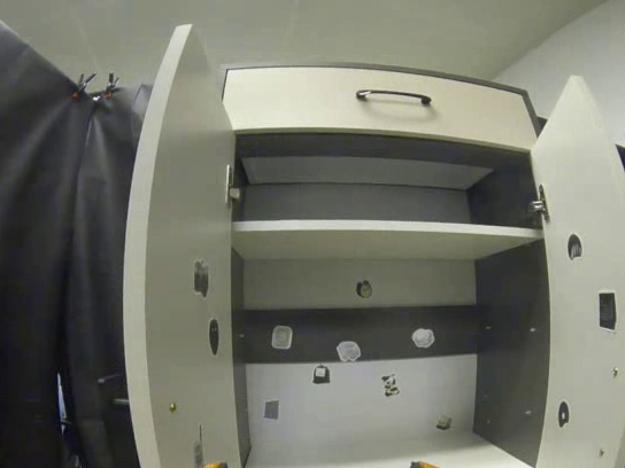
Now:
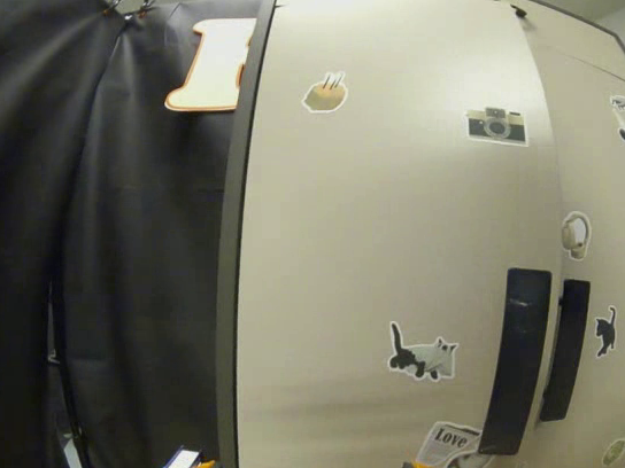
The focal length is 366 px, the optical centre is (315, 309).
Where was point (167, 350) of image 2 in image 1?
hidden
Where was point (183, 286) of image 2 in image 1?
hidden
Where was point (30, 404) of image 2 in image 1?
[49, 457]
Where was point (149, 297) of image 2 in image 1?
hidden
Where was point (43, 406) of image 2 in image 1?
[59, 459]
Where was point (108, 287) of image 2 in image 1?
[106, 358]
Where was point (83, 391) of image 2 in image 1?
[92, 445]
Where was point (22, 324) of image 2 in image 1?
[38, 391]
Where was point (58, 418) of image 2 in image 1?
out of view
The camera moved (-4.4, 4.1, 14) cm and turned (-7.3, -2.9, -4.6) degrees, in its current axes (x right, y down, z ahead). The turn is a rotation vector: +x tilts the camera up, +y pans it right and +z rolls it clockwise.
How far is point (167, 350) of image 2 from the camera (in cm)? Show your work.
Match in image 1: hidden, so can't triangulate
Depth ≈ 66.7 cm
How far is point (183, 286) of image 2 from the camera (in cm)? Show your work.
Match in image 1: hidden, so can't triangulate
Depth ≈ 66.2 cm
